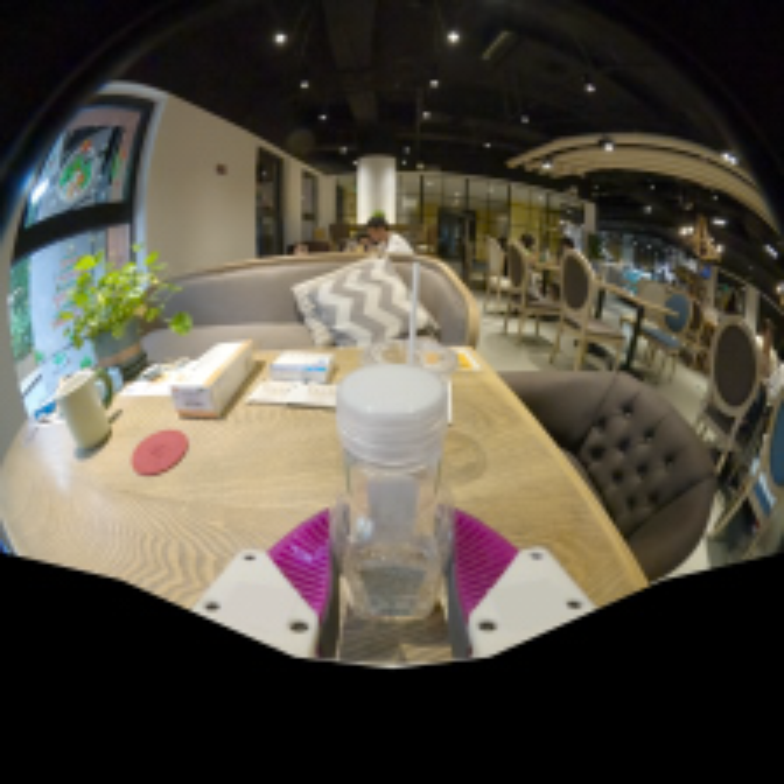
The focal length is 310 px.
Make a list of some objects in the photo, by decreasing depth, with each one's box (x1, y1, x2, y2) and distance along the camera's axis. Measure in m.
1. wooden dining chair: [483, 234, 511, 312], 3.255 m
2. wooden dining chair: [504, 242, 560, 340], 2.525 m
3. wooden dining chair: [550, 252, 626, 371], 1.814 m
4. gray sofa: [144, 252, 480, 360], 1.371 m
5. gray chevron pillow: [308, 259, 438, 346], 1.158 m
6. white tissue box: [270, 354, 332, 385], 0.452 m
7. white tissue box: [172, 340, 256, 420], 0.342 m
8. red round coaster: [133, 430, 189, 476], 0.286 m

